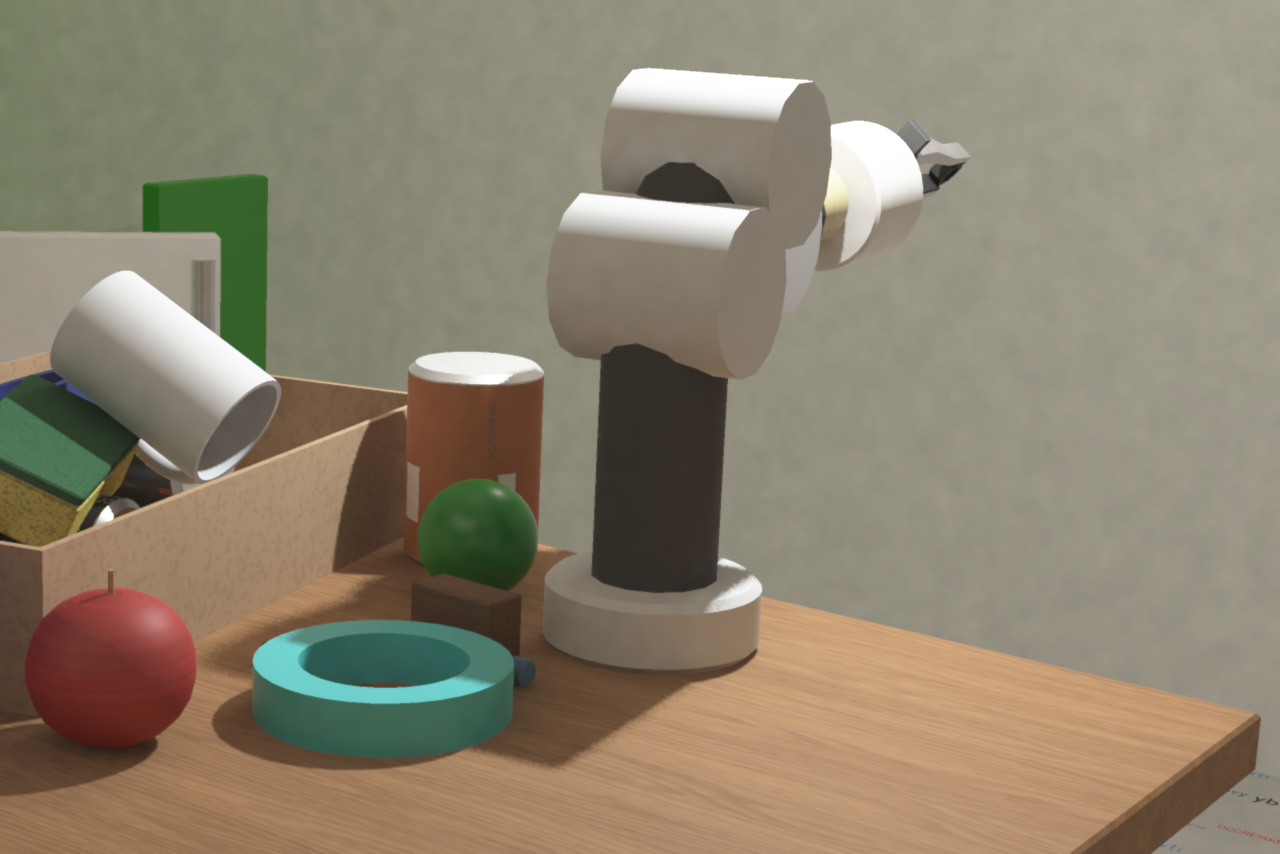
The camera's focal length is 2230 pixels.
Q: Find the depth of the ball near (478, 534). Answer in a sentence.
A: That's 1130 millimetres.
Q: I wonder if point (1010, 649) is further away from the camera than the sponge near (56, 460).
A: Yep
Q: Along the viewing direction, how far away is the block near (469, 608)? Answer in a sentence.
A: The block near (469, 608) sits about 1055 millimetres away.
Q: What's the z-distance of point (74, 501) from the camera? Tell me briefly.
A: Maybe 1066 millimetres.
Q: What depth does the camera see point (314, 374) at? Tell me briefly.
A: Looks like 4193 millimetres.
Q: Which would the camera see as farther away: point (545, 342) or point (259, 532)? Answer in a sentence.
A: Point (545, 342) is further away.
